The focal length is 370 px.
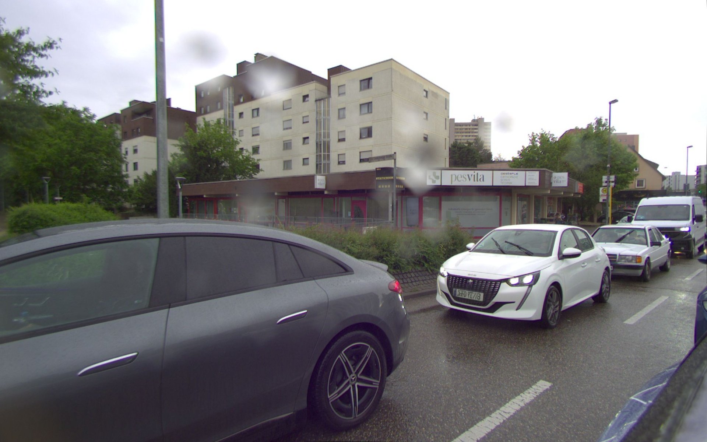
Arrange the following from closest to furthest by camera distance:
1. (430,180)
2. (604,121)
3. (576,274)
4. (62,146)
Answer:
(576,274)
(430,180)
(62,146)
(604,121)

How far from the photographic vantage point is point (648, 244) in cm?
951

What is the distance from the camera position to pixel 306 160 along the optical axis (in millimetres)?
48998

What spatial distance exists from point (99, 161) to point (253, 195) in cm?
1852

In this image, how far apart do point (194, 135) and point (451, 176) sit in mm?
28965

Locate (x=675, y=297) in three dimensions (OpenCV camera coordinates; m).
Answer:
(6.25, 1.48, 6.99)

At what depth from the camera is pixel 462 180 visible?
66.8 ft

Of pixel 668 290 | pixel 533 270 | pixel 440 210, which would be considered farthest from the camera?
pixel 440 210

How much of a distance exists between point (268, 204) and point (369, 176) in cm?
1135

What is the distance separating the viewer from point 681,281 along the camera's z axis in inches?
347

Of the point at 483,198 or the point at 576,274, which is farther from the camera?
the point at 483,198

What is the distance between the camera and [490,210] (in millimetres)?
21972

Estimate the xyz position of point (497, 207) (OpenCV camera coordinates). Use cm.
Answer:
(899, -56, 2206)

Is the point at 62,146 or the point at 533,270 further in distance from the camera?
the point at 62,146

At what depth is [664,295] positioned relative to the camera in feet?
23.3

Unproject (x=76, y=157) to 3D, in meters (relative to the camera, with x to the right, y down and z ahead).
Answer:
(-25.73, -5.36, 34.55)

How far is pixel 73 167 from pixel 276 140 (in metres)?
24.8

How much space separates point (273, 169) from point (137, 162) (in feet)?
83.9

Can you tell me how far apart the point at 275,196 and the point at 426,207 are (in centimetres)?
1318

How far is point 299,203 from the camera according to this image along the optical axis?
92.3ft

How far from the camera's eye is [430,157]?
47.7 meters

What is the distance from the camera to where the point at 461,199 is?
21917mm

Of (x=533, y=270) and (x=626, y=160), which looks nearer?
(x=533, y=270)
